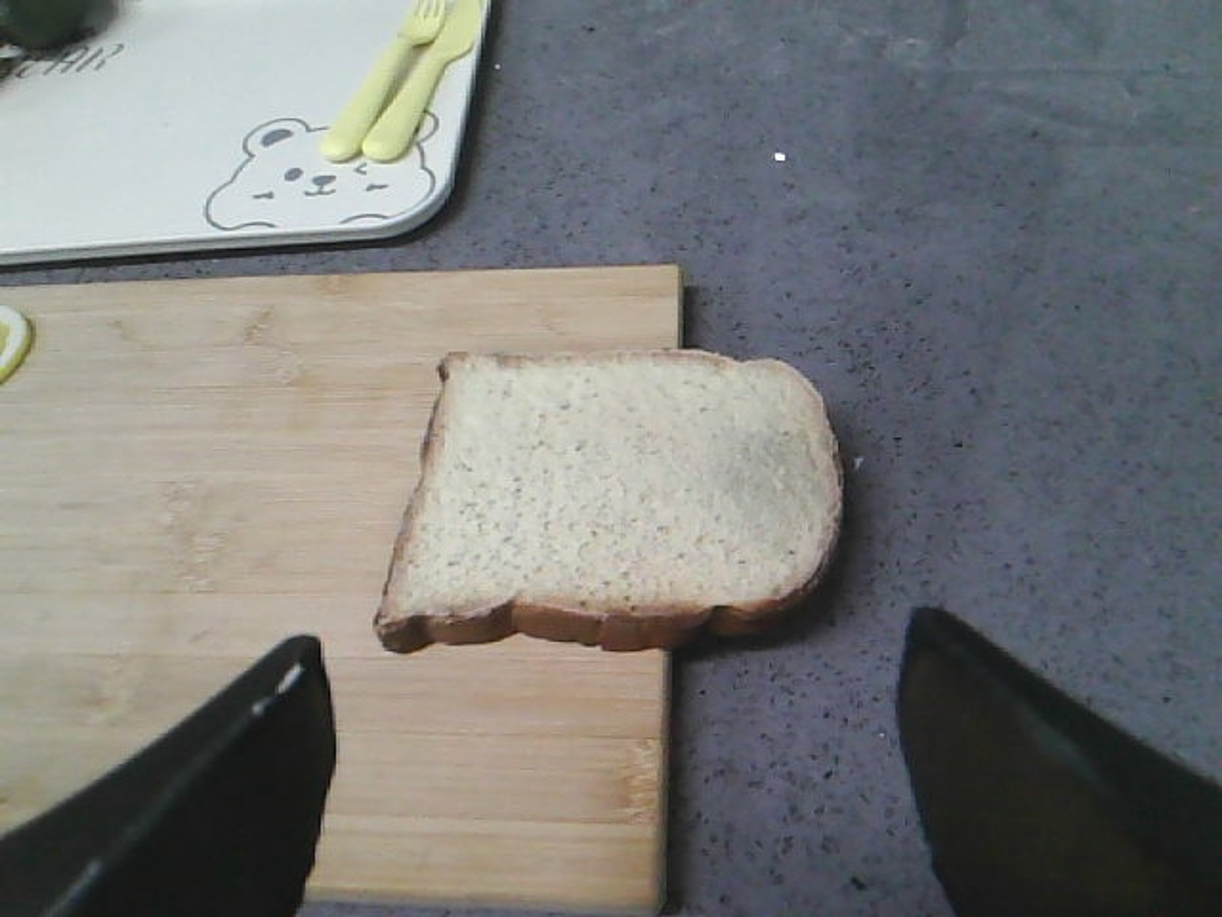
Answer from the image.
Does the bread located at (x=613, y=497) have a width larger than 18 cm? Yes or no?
no
